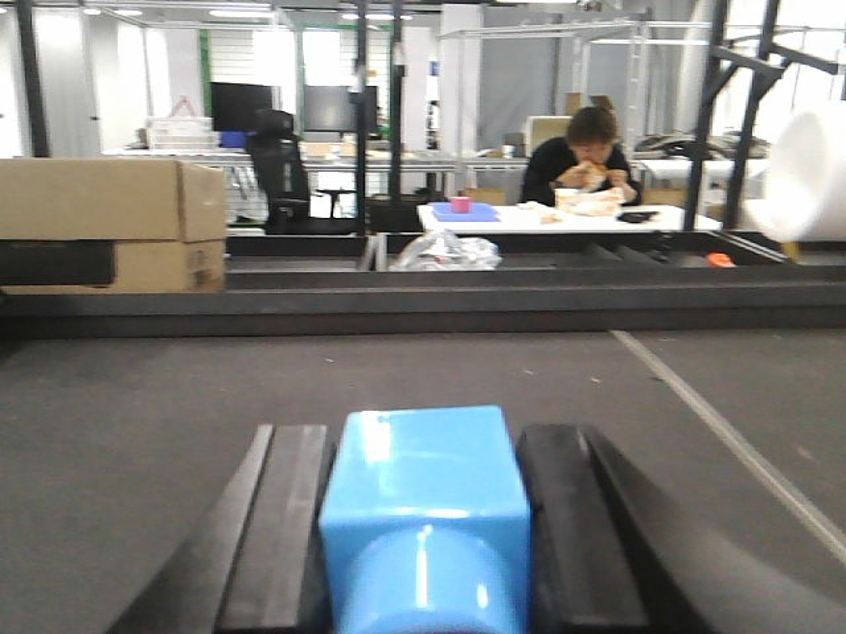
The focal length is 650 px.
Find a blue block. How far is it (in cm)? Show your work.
Pixel: (424, 484)
Opposite edges: (319, 519), (529, 519)
Apparent size = 529 - 319 = 210 px
Real size: about 2.7 cm
Depth = focal length * real size / apparent size = 650 * 2.7 / 210 = 8.4 cm
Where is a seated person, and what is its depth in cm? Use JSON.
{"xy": [582, 144], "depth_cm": 239.9}
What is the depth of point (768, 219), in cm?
166.3
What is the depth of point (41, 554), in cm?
56.8
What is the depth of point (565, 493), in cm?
9.0
